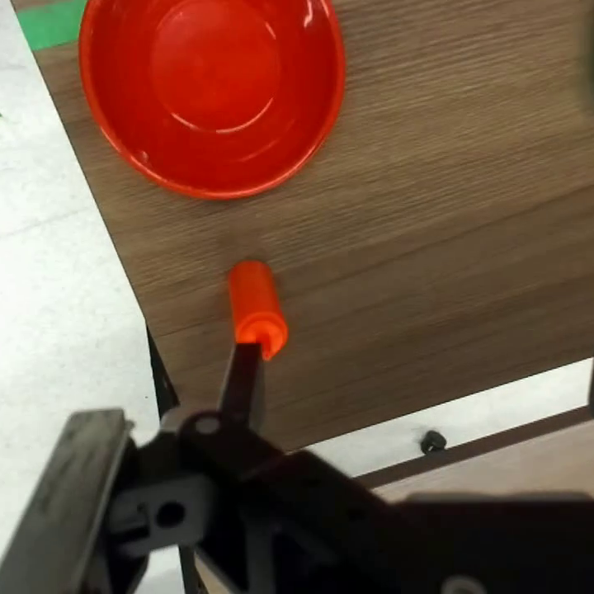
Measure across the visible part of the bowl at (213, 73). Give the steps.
Real size ≈ 15.3 cm
Edge pixels: (87, 99), (341, 99)
Apparent size = 341 − 87 = 254 px
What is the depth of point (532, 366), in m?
0.568
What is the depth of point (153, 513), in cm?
11.0
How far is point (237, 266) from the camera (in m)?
0.473
